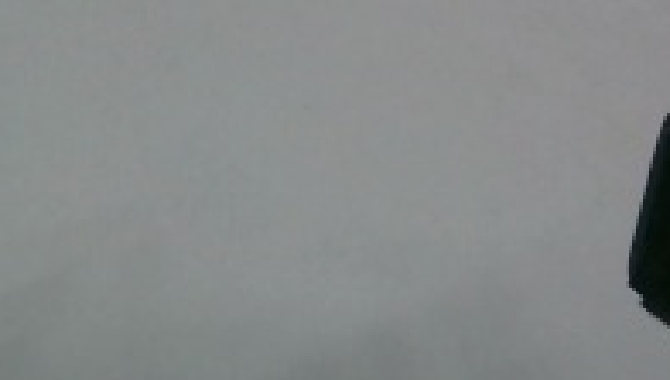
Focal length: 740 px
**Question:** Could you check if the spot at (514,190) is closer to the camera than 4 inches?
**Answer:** No

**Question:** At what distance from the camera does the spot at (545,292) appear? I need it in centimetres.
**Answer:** Maybe 18.8 centimetres.

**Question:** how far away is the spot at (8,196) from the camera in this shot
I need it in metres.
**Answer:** The camera is 0.178 metres from the spot at (8,196).

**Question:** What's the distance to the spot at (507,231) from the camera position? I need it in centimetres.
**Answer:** It's about 19.8 centimetres away.

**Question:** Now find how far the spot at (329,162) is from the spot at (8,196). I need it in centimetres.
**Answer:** Straight line: 8.5 centimetres.

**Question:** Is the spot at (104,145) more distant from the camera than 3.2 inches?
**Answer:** Yes

